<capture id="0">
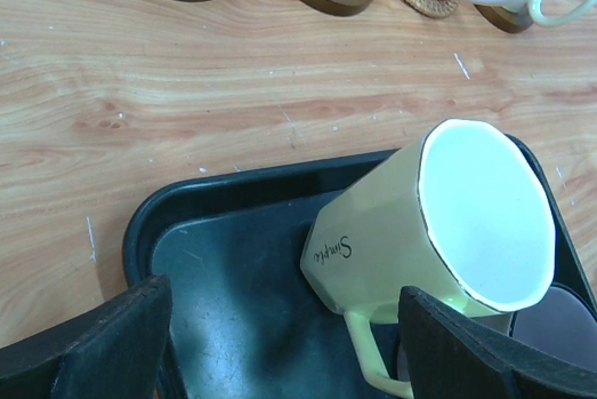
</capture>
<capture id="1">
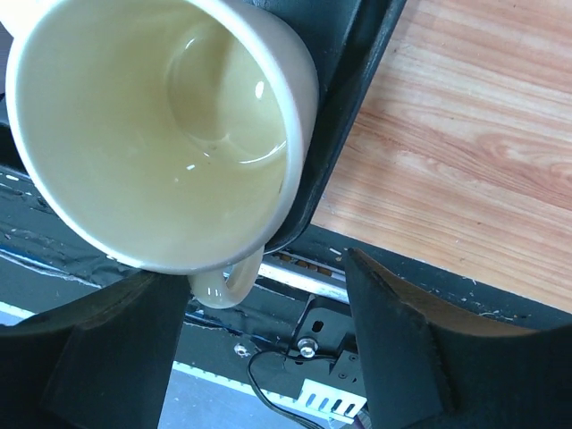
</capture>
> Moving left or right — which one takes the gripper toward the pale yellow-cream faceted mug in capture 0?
right
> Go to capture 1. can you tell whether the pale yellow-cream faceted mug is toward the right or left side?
left
